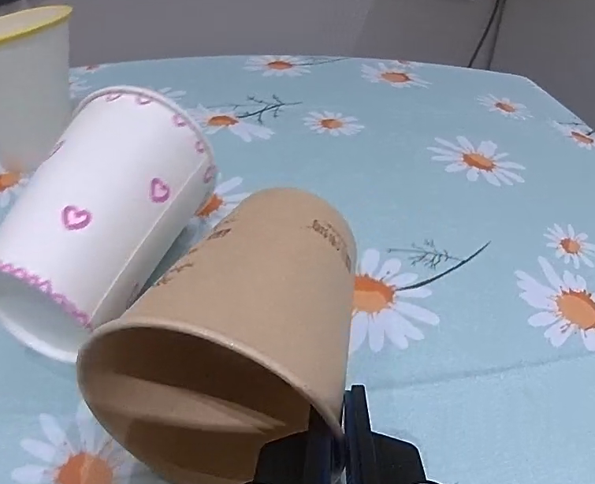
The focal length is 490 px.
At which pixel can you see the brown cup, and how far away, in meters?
(242, 325), 0.096 meters

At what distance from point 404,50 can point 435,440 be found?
0.961 m

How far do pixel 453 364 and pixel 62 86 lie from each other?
26.0 cm

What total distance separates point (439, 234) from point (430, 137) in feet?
0.375

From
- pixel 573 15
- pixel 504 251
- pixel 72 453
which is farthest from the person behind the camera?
pixel 573 15

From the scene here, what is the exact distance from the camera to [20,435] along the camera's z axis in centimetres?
13.8

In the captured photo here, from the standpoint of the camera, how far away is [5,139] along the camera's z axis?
25.1 centimetres

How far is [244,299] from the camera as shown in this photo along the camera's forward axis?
104 mm

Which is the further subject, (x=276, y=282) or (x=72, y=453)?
(x=72, y=453)

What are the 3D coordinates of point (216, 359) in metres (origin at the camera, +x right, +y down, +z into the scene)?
(-0.025, 0.035, 0.141)

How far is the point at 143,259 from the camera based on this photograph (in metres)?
0.162

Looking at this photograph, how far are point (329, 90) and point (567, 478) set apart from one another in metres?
0.326

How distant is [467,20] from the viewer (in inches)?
36.37

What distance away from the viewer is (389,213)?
249 mm

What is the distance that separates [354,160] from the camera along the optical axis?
0.952ft

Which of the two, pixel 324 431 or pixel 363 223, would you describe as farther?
pixel 363 223

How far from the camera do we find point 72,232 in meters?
0.143

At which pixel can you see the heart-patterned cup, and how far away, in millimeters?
[100, 222], 150 millimeters

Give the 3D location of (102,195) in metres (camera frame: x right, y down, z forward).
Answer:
(-0.065, -0.016, 0.153)
